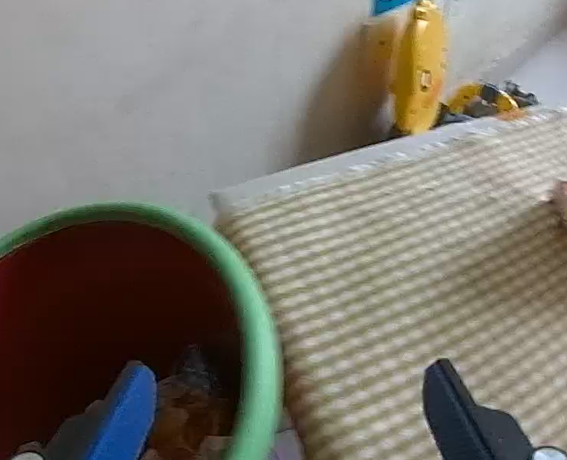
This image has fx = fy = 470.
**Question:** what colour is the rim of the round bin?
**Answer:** The rim is green.

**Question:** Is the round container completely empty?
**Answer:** No, there's stuff in it.

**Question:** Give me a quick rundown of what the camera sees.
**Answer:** A round bin with a green rim and a dark red inside is at the lower left, with some crumpled stuff in it. Next to it is a surface covered in beige-and-white checked cloth, with yellow items at the far end by a pale wall. Dark gripper fingers, one with a blue part, show along the bottom edge.

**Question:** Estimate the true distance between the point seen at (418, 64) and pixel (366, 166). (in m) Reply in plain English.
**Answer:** Measured in 3D, the distance from the point seen at (418, 64) to pixel (366, 166) is 0.38 m.

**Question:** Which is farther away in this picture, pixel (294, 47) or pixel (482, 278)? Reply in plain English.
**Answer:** Between pixel (482, 278) and pixel (294, 47), the one that lies farther from the camera is pixel (294, 47).

